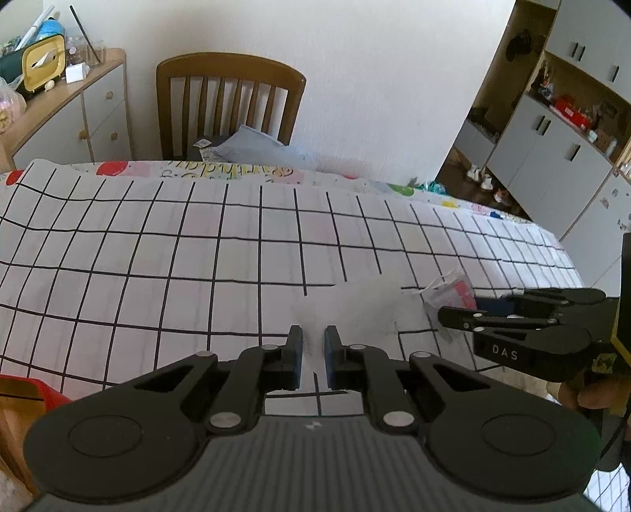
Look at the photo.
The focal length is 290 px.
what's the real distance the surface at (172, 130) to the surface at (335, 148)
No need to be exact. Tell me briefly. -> The distance is about 60 cm.
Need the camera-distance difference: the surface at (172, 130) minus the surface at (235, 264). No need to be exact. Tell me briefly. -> Around 58 cm, I think.
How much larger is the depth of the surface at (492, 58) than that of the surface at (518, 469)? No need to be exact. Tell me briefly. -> 75 cm, approximately.
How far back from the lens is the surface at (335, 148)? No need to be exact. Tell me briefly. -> Looks like 107 cm.
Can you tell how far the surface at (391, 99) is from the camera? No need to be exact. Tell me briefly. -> About 93 cm.
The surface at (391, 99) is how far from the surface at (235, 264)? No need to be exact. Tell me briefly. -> They're about 97 cm apart.
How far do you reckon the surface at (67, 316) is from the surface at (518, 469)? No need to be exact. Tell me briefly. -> They're about 28 cm apart.
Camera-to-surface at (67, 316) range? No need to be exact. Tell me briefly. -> Around 18 cm.
